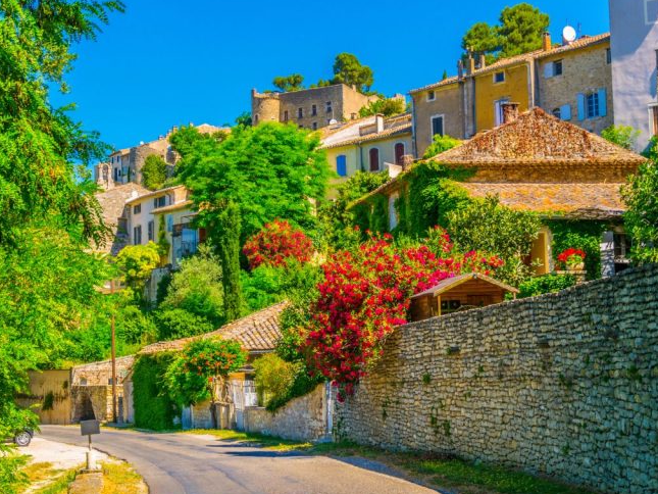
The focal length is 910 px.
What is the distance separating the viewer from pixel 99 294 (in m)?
18.8

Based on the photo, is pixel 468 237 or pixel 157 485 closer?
pixel 157 485

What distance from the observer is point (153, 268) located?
240ft

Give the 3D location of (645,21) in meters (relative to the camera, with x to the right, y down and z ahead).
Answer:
(19.20, -13.67, 55.80)

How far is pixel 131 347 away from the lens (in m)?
62.6

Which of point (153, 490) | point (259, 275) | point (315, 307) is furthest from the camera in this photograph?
point (259, 275)

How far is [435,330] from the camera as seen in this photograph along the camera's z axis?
21.4 meters

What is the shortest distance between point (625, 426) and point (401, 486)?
213 inches

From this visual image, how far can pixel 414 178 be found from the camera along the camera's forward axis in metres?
39.4

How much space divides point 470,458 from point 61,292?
29.8 feet

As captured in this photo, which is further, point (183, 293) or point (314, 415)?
point (183, 293)

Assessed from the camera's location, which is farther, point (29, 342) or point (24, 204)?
point (29, 342)

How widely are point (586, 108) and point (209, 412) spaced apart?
33773 millimetres

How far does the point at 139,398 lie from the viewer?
161ft

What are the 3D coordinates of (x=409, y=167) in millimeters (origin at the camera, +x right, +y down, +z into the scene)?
(3527, -3464, 39956)

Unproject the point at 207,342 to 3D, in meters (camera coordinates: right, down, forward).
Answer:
(-5.42, 4.26, 40.46)

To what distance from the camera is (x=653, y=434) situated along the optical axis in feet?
38.6

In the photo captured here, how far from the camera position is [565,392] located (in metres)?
14.9

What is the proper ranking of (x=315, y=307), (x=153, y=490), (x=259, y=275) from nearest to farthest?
(x=153, y=490) < (x=315, y=307) < (x=259, y=275)

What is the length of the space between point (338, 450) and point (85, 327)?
8.41 m

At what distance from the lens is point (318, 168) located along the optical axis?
6625 centimetres

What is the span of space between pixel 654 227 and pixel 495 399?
11753 mm

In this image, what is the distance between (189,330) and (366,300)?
34.3m
